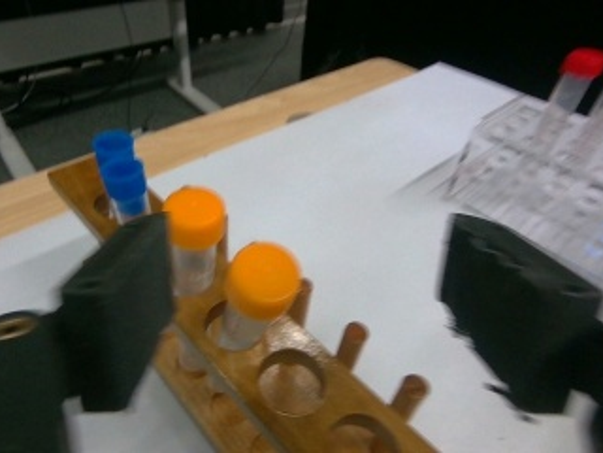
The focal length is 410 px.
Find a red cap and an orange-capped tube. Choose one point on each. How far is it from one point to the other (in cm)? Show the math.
Red cap: pixel (585, 61), depth ≈ 26.3 cm
Orange-capped tube: pixel (193, 204), depth ≈ 13.7 cm
Gap across the image ≈ 25.0 cm
Depth gap = 26.3 - 13.7 = 12.6 cm
Distance = √(gap across the image² + depth gap²) = √(25.0² + 12.6²) = 28.0 cm
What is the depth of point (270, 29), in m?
2.54
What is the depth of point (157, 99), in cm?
179.6
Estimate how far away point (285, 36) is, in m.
2.45
